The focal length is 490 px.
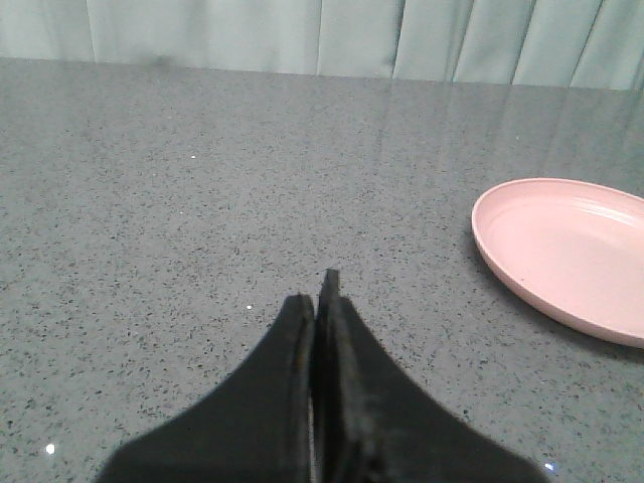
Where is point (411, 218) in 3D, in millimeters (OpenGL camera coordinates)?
(78, 0, -436)

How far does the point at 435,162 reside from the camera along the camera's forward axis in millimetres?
531

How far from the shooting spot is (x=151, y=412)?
26.3 centimetres

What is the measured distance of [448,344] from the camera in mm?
316

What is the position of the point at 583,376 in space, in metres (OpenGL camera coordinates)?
(0.159, -0.096, -0.303)

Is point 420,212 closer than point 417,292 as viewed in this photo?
No

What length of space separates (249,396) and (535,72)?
0.814 m

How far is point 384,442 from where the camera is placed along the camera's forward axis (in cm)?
6.2

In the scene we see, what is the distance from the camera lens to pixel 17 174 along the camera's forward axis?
1.475 feet

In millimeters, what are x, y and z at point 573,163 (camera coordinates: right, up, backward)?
(279, 62, -554)

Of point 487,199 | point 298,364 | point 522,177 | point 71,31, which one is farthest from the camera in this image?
point 71,31

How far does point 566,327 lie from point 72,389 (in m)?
0.308

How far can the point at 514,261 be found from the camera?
1.277 feet

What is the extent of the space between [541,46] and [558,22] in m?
0.038

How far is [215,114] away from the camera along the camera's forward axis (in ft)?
1.954

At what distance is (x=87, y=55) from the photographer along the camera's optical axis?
2.307ft

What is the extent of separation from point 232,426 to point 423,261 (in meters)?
0.334

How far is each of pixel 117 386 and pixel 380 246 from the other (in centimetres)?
21.5

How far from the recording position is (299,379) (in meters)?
0.085

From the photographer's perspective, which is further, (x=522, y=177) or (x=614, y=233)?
(x=522, y=177)

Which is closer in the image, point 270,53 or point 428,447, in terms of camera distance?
point 428,447

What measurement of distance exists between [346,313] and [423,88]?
0.674m

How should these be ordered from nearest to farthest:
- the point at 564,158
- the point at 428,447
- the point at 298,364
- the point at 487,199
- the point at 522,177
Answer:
the point at 428,447, the point at 298,364, the point at 487,199, the point at 522,177, the point at 564,158
